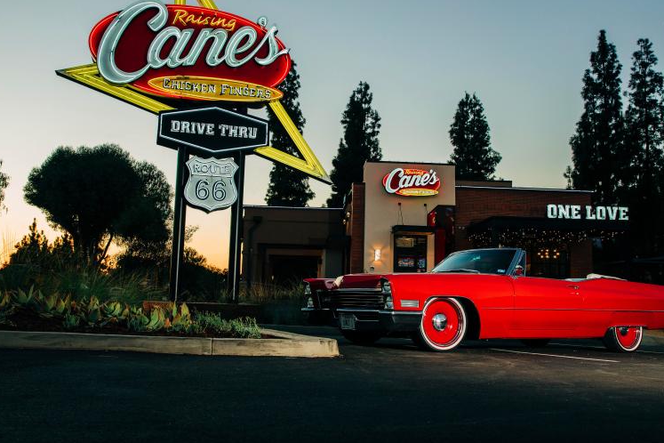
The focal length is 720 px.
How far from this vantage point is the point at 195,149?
712 inches

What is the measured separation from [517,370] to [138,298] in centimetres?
740

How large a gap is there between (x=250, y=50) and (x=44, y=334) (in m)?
12.4

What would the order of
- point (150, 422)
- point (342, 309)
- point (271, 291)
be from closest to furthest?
point (150, 422), point (342, 309), point (271, 291)

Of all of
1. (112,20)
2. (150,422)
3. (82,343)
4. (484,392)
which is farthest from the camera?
(112,20)

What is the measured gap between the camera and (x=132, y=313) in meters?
9.81

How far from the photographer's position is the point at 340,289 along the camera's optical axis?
408 inches

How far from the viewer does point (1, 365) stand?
22.0 ft

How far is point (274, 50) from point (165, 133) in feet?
13.0

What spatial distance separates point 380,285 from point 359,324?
26.9 inches

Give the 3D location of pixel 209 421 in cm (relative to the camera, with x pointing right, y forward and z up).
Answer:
(-75, 445, -122)

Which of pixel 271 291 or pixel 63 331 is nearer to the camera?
pixel 63 331

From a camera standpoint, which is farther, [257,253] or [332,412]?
[257,253]

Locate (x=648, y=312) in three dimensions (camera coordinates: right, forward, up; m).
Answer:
(4.85, 10.84, -1.40)

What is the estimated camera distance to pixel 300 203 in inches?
2145

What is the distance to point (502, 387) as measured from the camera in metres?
6.33

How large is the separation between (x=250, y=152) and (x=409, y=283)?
33.8 feet

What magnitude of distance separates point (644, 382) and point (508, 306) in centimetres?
278

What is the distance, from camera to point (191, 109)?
59.3 feet

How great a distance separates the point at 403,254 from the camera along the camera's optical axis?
111ft

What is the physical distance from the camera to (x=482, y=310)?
945 centimetres

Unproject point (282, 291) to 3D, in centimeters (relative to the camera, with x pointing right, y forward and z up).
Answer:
(-151, 2198, -212)

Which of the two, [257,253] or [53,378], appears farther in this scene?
[257,253]
